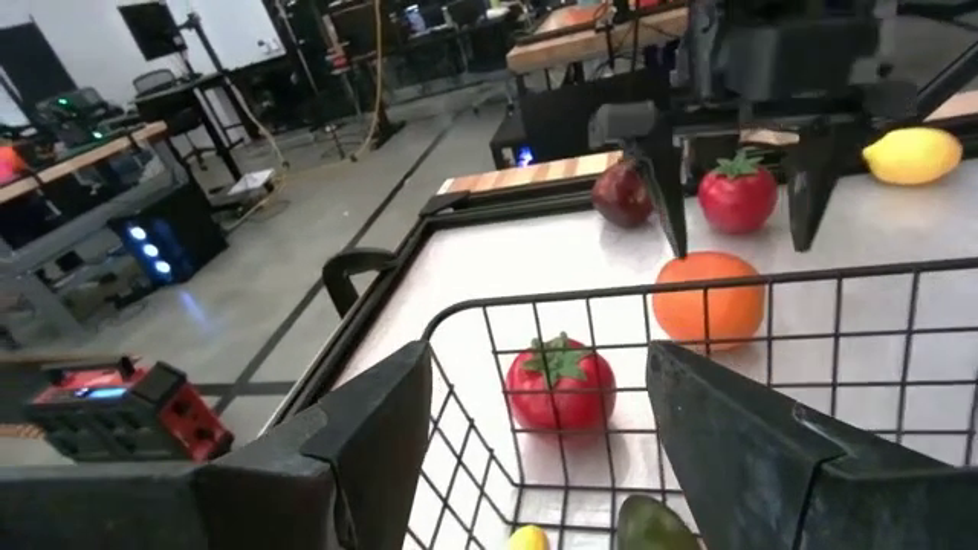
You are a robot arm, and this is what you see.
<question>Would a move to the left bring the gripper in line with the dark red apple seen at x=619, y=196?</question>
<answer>no</answer>
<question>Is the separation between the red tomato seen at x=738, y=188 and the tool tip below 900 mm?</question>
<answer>yes</answer>
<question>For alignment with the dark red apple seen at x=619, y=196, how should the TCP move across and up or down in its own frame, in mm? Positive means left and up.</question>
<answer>[-119, -39]</answer>
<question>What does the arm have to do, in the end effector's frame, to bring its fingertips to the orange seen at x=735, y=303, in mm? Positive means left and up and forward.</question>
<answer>[-151, -72, 209]</answer>
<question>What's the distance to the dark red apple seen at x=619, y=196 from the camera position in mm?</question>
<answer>516</answer>
